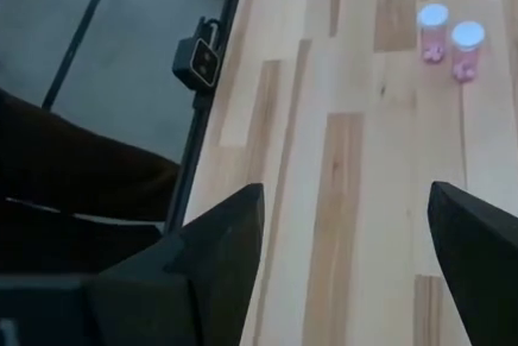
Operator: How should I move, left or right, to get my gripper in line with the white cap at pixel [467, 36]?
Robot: Right!
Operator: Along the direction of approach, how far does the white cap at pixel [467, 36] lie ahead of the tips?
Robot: 9.4in in the pointing direction.
